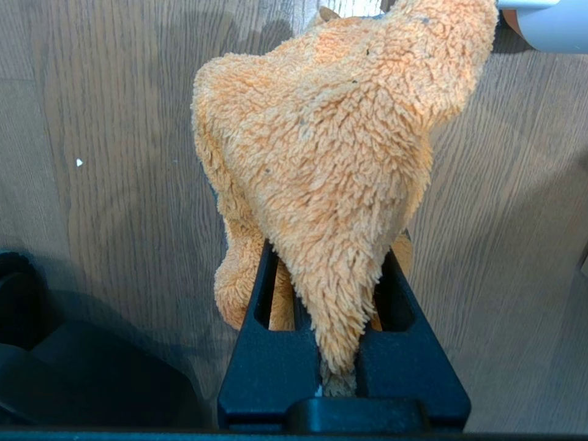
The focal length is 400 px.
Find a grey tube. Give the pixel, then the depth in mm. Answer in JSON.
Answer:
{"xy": [587, 24], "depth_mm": 232}

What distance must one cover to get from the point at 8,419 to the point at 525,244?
1.753 feet

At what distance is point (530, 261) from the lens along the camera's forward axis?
480mm

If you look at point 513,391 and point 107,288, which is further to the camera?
point 513,391

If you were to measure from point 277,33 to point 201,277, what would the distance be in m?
0.284

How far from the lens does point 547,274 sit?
1.606ft

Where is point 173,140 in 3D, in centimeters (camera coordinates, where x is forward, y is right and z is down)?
(40.5, -12.8, -8.4)

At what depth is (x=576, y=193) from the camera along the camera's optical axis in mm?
444

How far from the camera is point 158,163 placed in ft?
1.362

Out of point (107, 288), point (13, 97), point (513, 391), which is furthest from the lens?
point (513, 391)

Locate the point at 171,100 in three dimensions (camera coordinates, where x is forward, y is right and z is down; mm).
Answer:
(389, -125, -121)

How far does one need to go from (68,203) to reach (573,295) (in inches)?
24.74

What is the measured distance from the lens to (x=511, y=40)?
37.6 centimetres

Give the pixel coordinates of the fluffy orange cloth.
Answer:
(325, 135)

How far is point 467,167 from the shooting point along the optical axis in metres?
0.427

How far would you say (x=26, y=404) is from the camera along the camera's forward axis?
28.5 cm

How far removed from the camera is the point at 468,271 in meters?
0.484

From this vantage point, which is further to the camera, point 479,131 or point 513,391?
point 513,391

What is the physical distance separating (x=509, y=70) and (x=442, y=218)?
16.5 centimetres
